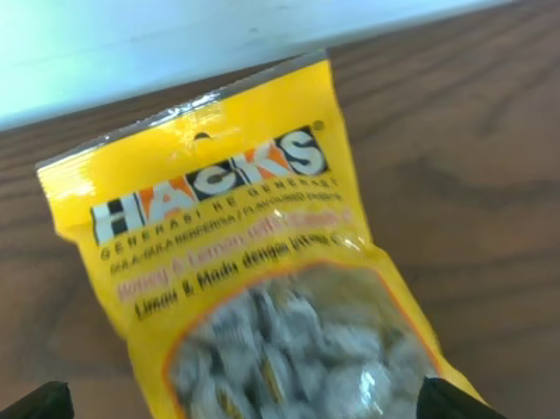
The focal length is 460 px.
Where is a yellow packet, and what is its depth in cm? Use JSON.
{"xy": [265, 316], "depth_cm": 14.2}
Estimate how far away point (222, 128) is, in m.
0.165
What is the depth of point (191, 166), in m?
0.163
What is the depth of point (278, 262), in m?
0.147
